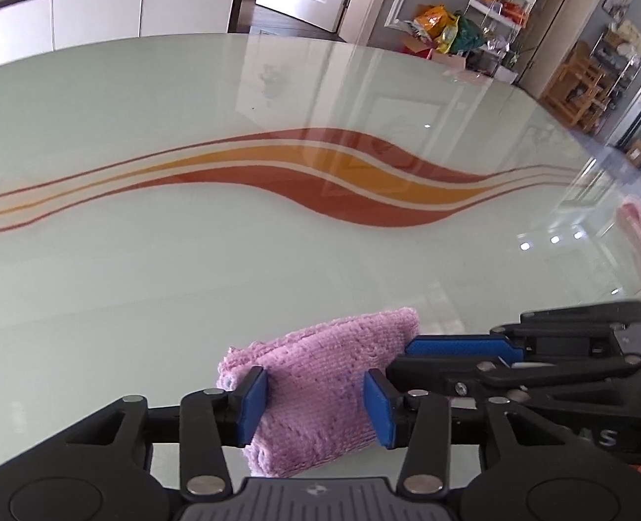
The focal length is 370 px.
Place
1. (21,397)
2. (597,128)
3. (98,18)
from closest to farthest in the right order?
(21,397) < (98,18) < (597,128)

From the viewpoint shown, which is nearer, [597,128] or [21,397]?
[21,397]

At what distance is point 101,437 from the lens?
0.230 feet

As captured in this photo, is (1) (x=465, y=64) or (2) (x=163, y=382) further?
(1) (x=465, y=64)

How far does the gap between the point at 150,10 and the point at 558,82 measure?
3377mm

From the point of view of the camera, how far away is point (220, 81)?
39.0 cm

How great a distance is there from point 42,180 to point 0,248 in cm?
7.3

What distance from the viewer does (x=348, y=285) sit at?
0.249m

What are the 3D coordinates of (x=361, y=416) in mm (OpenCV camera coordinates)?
(18, 67, 150)

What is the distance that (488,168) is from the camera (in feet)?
1.428

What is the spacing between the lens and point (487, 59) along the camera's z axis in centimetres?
218.4

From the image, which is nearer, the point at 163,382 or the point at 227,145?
the point at 163,382

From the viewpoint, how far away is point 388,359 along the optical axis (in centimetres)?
15.9

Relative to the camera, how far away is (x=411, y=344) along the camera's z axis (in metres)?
0.168

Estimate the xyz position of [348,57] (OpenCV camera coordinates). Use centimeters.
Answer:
(4.7, -34.0, 55.4)

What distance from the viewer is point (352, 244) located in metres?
0.275

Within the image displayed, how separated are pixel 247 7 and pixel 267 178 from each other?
2766mm

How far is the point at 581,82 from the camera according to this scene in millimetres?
2572

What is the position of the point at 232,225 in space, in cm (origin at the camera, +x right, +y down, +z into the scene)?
(-6.2, -2.5, 25.5)

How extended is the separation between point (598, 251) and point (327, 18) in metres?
2.453

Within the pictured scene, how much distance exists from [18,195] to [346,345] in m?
0.274

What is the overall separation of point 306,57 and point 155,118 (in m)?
0.290

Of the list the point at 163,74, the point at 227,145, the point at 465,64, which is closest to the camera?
the point at 227,145
